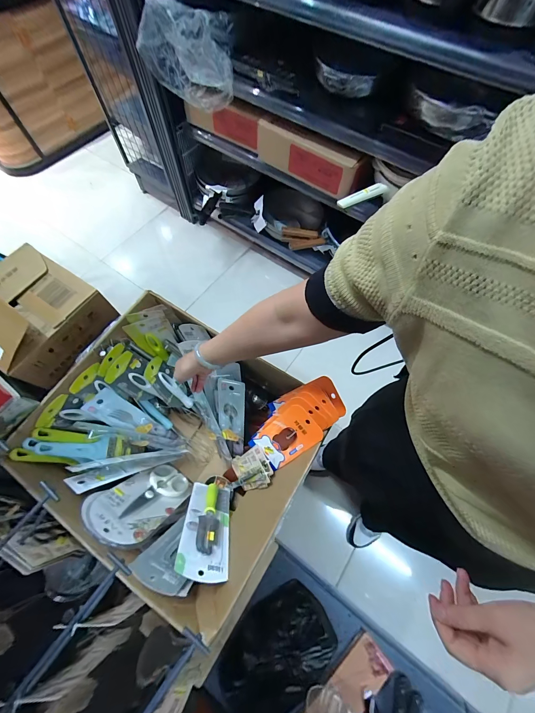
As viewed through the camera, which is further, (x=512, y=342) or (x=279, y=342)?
(x=279, y=342)

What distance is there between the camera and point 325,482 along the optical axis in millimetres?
1196

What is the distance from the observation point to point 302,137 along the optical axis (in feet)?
3.213

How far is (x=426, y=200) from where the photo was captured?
0.186 metres

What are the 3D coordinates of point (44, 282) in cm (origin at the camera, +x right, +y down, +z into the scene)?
(-45.4, -15.3, 59.4)

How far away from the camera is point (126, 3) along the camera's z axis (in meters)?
0.932

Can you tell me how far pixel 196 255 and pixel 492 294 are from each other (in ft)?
5.086

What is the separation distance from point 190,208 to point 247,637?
178.5cm

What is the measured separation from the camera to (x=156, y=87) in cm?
107.2

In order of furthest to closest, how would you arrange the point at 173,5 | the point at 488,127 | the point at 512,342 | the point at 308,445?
the point at 173,5
the point at 488,127
the point at 308,445
the point at 512,342

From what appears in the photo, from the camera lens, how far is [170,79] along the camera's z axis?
3.358 ft

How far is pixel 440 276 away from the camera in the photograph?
7.55 inches

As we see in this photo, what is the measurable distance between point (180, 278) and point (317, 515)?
4.277 feet

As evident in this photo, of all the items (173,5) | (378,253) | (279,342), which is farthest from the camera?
(173,5)

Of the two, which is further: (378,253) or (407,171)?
(407,171)

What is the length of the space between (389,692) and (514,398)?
1.092 meters

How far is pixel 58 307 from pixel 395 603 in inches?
55.94

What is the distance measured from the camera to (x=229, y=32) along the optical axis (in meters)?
0.880

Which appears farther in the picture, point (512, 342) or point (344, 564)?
point (344, 564)

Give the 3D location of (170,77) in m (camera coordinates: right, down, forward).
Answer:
(-0.353, -1.023, 1.019)

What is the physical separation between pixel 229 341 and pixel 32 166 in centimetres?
227.9

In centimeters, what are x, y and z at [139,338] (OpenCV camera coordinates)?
(-28.2, -4.2, 64.8)

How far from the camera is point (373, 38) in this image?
70.7 cm
